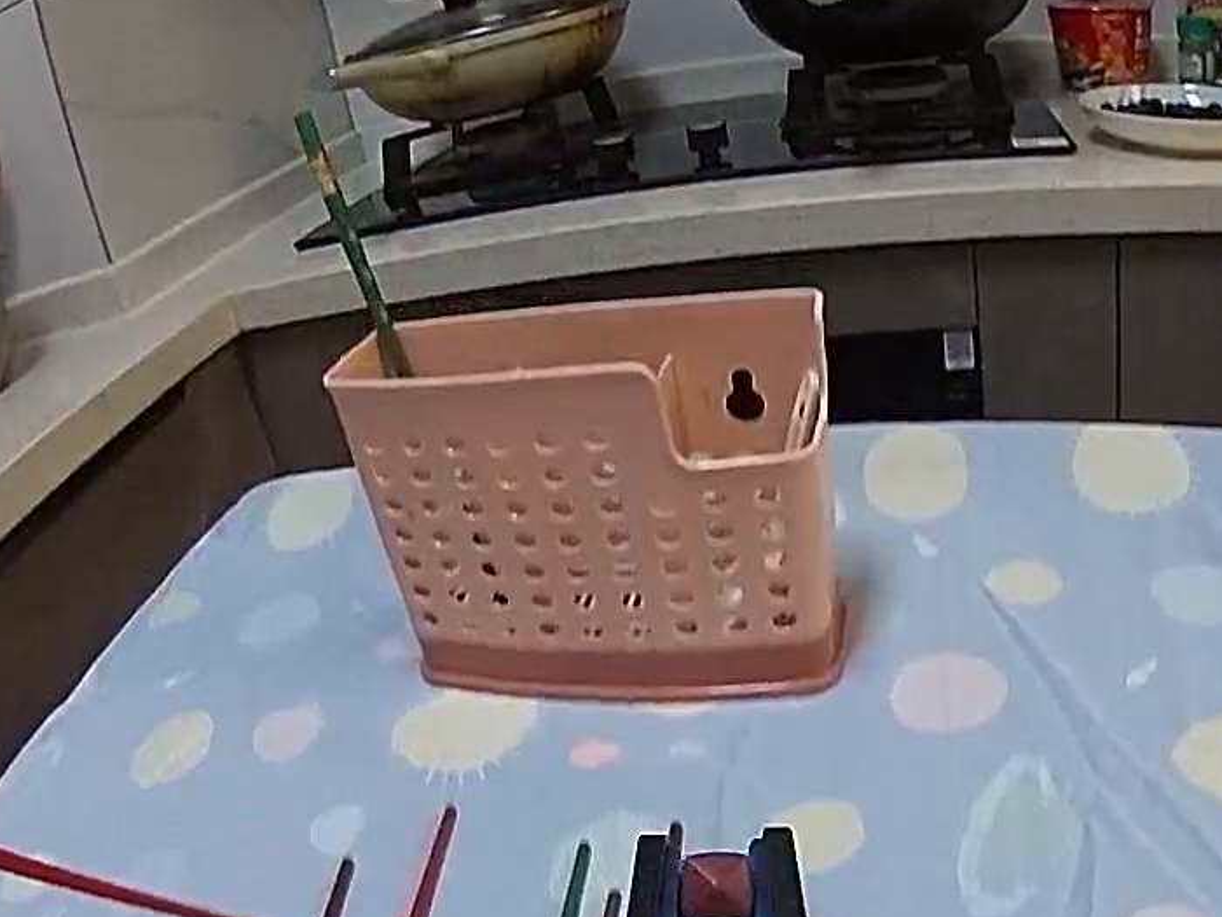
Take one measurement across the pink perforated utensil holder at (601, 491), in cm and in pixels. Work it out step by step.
Physical size ~ 15.9 cm
Edges: (571, 307), (597, 698)
Apparent size = sqrt((597 - 571)**2 + (698 - 307)**2) = 392 px
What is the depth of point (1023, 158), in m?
0.854
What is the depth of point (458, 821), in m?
0.396
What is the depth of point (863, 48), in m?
0.946
